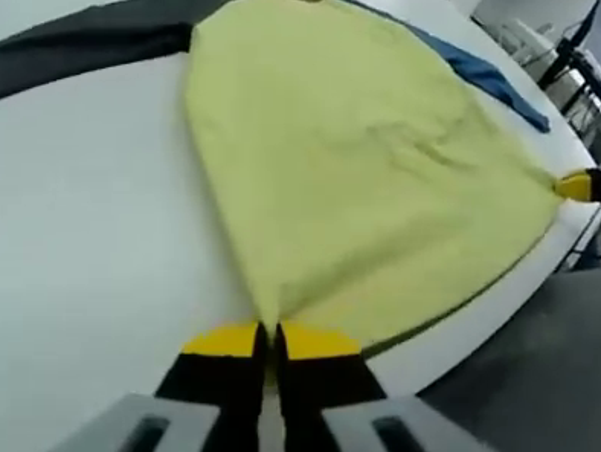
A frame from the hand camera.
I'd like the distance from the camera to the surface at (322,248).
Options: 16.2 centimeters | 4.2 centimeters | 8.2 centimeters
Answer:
16.2 centimeters
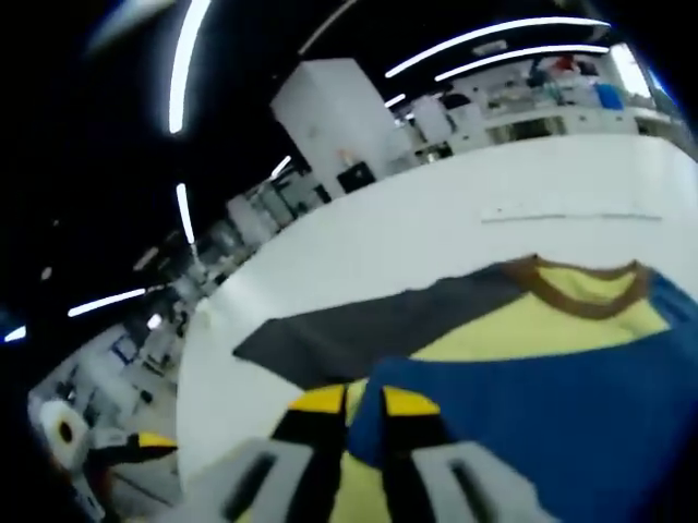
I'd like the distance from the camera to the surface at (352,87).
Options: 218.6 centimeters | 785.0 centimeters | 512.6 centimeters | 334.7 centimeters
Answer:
218.6 centimeters
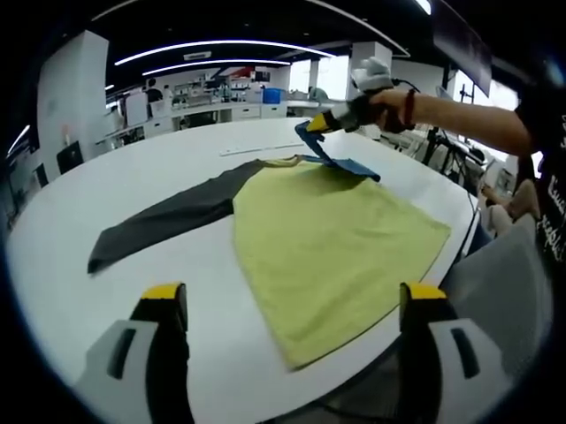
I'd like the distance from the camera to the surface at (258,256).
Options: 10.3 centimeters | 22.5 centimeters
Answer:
22.5 centimeters
